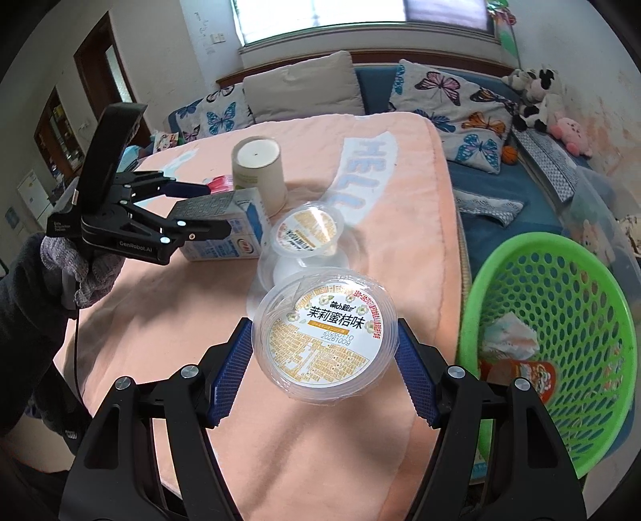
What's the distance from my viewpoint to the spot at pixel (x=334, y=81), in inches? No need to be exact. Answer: 36 inches
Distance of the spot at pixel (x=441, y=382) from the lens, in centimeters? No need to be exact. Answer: 7 centimeters
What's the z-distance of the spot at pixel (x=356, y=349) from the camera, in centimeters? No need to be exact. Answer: 10 centimeters
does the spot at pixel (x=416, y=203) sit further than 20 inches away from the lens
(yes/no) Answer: No
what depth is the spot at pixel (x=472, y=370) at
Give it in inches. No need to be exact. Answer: 6 inches
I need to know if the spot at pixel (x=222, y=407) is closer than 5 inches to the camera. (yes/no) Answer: Yes
